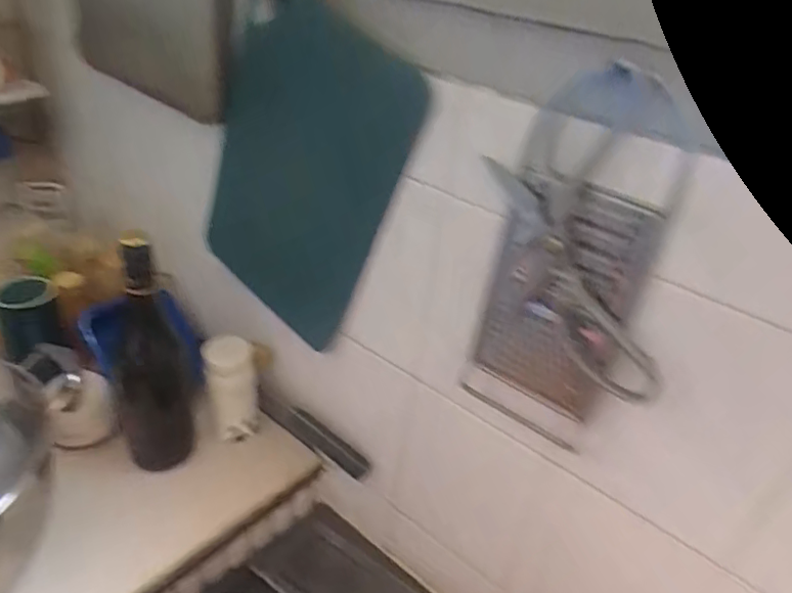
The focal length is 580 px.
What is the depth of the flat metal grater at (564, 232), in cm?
43.0
